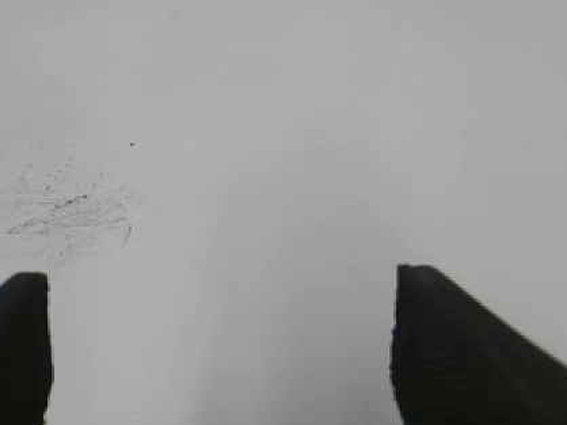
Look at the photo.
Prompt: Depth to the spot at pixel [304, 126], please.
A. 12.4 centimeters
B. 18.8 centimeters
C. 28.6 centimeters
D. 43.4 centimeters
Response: D.

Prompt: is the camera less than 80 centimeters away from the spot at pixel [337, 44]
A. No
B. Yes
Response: B.

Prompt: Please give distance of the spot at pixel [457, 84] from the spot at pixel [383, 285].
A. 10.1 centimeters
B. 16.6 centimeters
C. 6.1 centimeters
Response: B.

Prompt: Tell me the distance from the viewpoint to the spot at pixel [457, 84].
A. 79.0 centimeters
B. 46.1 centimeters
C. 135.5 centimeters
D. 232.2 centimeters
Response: B.

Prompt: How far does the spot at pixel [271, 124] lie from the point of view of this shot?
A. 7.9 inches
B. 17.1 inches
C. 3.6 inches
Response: B.

